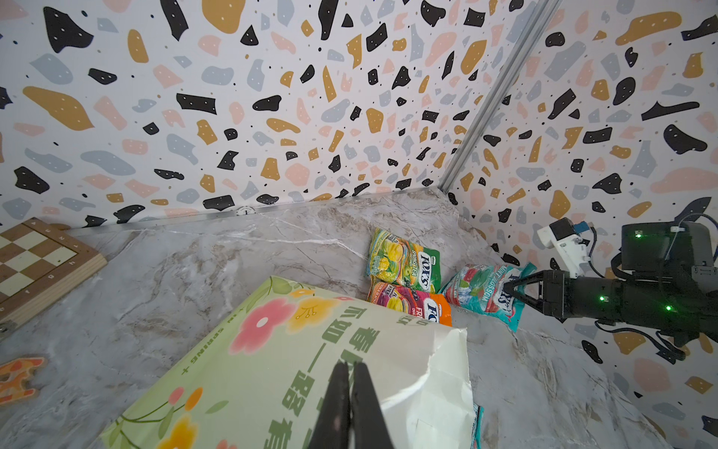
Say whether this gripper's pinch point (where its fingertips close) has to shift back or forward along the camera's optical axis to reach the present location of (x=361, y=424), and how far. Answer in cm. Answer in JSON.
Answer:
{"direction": "back", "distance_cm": 2.9}

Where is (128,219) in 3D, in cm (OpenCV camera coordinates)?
(-41.5, -2.5, 45.8)

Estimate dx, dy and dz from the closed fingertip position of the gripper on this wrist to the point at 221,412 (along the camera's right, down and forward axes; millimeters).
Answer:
(-98, 71, 88)

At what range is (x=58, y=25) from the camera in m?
0.28

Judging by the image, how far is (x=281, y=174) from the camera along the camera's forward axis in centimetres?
54.5

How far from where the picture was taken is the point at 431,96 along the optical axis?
22.72 inches

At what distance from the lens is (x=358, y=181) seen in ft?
2.17

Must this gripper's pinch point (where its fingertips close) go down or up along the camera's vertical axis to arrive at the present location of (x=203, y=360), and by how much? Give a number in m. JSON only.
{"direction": "down", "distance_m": 0.068}

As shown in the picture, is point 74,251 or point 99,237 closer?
point 74,251

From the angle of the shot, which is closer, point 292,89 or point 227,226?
point 292,89

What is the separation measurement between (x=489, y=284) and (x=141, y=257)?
60.3cm

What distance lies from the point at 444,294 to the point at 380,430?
1.627ft

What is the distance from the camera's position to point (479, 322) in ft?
1.66

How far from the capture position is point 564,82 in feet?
1.77

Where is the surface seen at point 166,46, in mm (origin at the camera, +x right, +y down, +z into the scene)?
(-246, -230, 328)

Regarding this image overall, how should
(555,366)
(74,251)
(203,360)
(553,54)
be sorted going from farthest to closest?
(553,54) → (555,366) → (74,251) → (203,360)

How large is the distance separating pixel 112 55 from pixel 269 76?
192mm

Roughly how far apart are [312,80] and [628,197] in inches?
25.07

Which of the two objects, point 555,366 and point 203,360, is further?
point 555,366

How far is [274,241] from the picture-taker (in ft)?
1.64

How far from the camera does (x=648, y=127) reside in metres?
0.45

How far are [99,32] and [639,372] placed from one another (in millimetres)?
1020

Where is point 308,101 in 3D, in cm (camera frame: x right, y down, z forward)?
(-8.6, -22.9, 46.3)

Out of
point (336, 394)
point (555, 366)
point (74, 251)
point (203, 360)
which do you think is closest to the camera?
point (336, 394)

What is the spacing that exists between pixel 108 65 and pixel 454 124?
0.68 m

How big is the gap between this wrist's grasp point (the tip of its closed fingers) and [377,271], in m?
0.40

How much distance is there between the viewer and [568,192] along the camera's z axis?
0.56 metres
